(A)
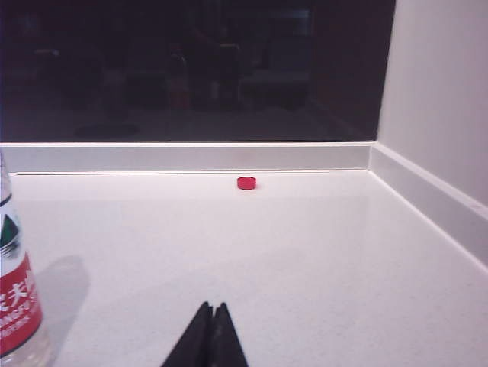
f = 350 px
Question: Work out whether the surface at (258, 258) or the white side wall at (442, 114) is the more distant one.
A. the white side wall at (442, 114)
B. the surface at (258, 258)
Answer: A. the white side wall at (442, 114)

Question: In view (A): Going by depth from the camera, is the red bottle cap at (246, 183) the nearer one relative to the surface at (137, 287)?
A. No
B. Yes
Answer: A. No

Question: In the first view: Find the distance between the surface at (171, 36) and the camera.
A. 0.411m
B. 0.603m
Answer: B. 0.603m

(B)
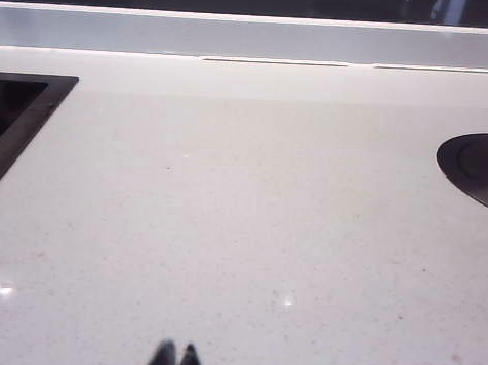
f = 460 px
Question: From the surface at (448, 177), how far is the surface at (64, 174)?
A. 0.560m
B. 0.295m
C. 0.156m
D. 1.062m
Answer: B. 0.295m

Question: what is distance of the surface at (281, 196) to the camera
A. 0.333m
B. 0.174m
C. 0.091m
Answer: A. 0.333m

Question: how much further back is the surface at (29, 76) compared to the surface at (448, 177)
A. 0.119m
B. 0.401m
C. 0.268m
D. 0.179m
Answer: A. 0.119m

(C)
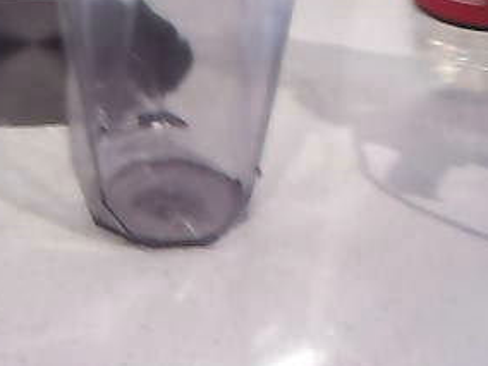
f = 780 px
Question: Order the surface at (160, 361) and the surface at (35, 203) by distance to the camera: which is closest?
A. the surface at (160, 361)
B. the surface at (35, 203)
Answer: A. the surface at (160, 361)

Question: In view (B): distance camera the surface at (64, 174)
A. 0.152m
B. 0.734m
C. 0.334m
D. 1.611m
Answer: C. 0.334m

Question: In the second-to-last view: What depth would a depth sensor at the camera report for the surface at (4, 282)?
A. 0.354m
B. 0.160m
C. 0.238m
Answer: C. 0.238m

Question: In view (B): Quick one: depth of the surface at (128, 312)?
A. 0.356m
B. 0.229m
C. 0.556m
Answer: B. 0.229m

